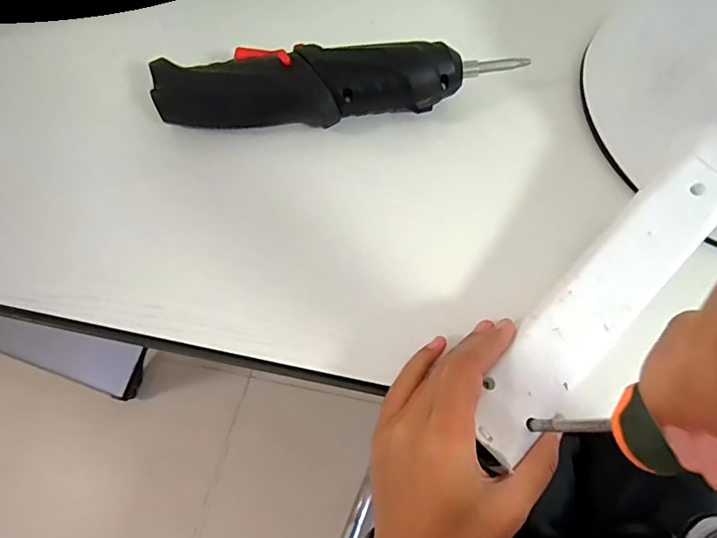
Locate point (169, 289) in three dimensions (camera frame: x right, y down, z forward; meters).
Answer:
(-0.106, 0.012, 0.282)

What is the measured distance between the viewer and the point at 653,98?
27.0 cm

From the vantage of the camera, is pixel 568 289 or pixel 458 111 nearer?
pixel 568 289

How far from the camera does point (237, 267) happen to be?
0.289 meters

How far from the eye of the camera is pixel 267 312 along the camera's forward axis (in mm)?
279

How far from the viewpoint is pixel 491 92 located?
13.67 inches

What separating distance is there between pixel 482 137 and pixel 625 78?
93mm

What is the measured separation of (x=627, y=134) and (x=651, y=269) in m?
0.101

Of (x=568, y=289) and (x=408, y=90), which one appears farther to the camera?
(x=408, y=90)

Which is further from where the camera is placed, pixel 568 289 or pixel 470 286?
pixel 470 286

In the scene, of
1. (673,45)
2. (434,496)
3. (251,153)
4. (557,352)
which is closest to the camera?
(434,496)

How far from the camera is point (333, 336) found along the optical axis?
27.7 cm

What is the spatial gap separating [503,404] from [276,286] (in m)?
0.141

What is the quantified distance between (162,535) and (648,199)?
43.26 inches

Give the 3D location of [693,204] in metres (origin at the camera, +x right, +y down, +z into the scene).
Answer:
(0.179, -0.034, 0.247)

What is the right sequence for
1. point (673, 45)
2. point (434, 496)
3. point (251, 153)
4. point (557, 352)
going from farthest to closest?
point (251, 153)
point (673, 45)
point (557, 352)
point (434, 496)

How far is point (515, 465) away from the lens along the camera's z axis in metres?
0.215

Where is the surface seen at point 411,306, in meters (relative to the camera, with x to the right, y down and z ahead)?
(0.032, 0.023, 0.287)

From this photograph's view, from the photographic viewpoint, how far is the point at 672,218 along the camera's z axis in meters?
0.246

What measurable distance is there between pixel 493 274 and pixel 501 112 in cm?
12.6

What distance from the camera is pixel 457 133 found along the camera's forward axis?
33.5 cm

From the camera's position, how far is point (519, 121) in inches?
13.16

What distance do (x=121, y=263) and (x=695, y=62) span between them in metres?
0.338
